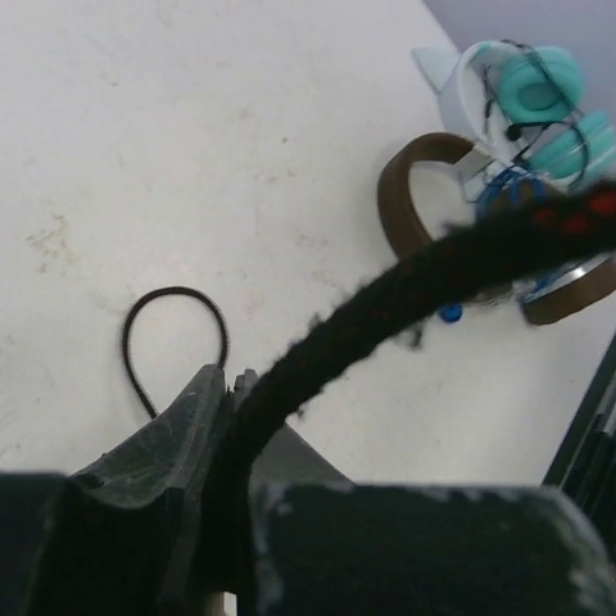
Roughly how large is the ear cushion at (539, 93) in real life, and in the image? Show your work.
Physical size: about 7.3 cm
Endpoints: (538, 48), (541, 121)
Apparent size = sqrt((541 - 538)^2 + (121 - 48)^2) = 73 px
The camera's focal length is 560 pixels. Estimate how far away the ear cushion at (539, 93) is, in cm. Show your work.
Distance = focal length * physical size / apparent size = 560 * 7.3 / 73 = 56.0 cm
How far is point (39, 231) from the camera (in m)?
0.306
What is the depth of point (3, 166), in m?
0.308
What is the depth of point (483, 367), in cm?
45.0
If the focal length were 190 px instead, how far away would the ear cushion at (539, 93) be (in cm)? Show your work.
Distance = focal length * physical size / apparent size = 190 * 7.3 / 73 = 19.0 cm
